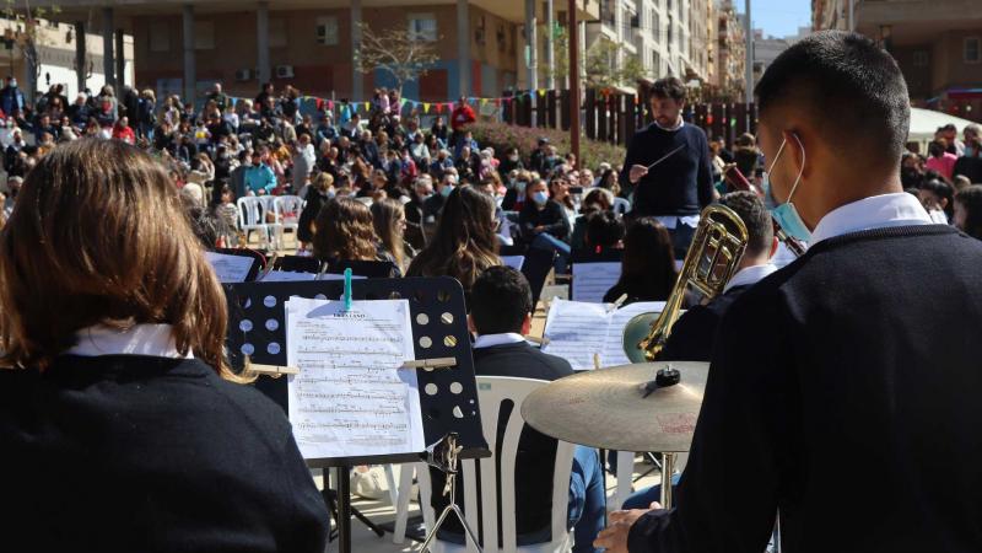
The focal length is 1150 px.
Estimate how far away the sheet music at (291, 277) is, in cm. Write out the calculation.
Edge pixels: (259, 277), (316, 277)
Physical span ≈ 27.0 cm
Span in pixels = 316 − 259 = 57 px
Depth = focal length × physical span ÷ span in pixels = 1150 × 27.0 ÷ 57 = 544.7 cm
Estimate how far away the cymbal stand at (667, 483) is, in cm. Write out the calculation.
Edge pixels: (668, 452), (665, 508)
Physical span ≈ 15.9 cm
Span in pixels = √((668 − 665)² + (508 − 452)²) = 56 px
Depth = focal length × physical span ÷ span in pixels = 1150 × 15.9 ÷ 56 = 326.5 cm
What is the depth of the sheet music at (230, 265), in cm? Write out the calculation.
Edge pixels: (205, 253), (254, 260)
Physical span ≈ 21.9 cm
Span in pixels = √((254 − 205)² + (260 − 253)²) = 49 px
Depth = focal length × physical span ÷ span in pixels = 1150 × 21.9 ÷ 49 = 514.0 cm
